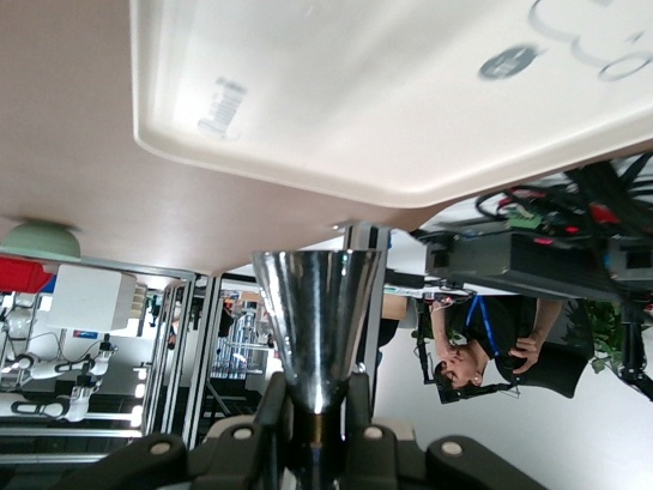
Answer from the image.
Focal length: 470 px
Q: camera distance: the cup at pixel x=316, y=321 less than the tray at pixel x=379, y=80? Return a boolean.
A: True
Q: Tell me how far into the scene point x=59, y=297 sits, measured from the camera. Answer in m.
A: 2.193 metres
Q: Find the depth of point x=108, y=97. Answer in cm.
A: 27.8 centimetres
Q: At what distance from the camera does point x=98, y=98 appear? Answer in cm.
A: 28.1 centimetres
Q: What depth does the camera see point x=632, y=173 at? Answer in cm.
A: 27.1 centimetres
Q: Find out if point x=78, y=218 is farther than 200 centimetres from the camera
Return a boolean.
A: False
